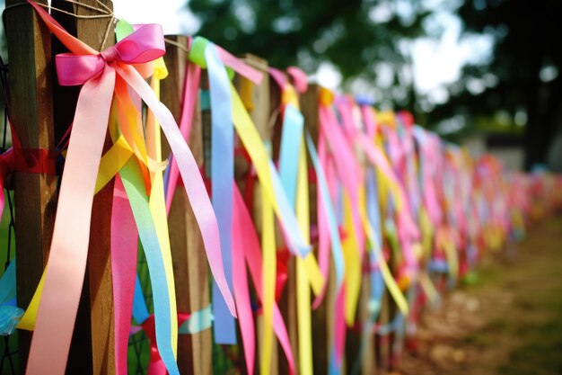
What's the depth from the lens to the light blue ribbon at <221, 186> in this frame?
~86.9 cm.
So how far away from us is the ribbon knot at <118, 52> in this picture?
~71.3 cm.
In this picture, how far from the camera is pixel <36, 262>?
~70.3 cm.
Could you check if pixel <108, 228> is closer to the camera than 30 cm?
No.
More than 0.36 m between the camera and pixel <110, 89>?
Yes.
